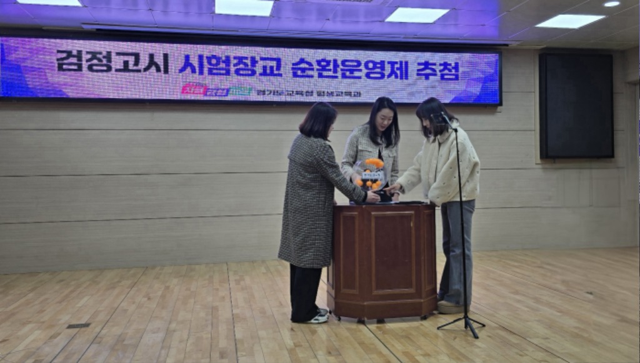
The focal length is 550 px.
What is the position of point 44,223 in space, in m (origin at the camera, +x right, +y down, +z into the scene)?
(-2.84, 0.43, 5.67)

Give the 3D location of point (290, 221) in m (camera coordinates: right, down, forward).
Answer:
(-0.19, 0.26, 3.52)

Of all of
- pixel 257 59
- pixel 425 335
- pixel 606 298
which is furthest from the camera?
pixel 257 59

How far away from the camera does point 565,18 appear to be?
5.47 m

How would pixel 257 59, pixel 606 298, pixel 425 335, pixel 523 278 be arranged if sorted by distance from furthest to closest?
pixel 257 59 > pixel 523 278 > pixel 606 298 > pixel 425 335

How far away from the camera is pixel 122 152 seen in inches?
230

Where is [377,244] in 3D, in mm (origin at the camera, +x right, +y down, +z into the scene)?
(363, 396, 3451)

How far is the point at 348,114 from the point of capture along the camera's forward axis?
6273mm

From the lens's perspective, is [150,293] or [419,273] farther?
[150,293]

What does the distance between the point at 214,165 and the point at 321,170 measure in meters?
2.85

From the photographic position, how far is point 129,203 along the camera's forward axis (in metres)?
5.84

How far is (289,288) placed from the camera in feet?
15.3

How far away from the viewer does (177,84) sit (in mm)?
5836

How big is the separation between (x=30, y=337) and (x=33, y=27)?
3562 millimetres

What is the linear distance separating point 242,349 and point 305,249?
0.74m

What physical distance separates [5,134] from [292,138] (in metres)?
2.95

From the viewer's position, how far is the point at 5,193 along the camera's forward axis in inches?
221

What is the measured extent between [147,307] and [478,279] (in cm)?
281

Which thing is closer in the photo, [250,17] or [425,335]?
[425,335]

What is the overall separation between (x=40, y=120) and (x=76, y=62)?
709 millimetres

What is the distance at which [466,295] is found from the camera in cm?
336

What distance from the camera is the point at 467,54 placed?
6.41m
